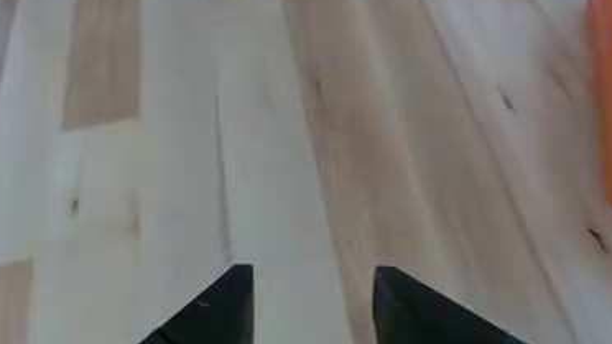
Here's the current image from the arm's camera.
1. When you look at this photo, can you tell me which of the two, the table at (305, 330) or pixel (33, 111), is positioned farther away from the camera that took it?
Probably pixel (33, 111).
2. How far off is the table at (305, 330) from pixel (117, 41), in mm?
About 214 mm, straight-line.
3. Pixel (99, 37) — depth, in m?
0.327 m from the camera.
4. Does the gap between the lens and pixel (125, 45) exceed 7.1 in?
yep
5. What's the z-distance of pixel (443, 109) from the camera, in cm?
The depth is 26.3 cm.
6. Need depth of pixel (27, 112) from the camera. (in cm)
29.9 cm from the camera.
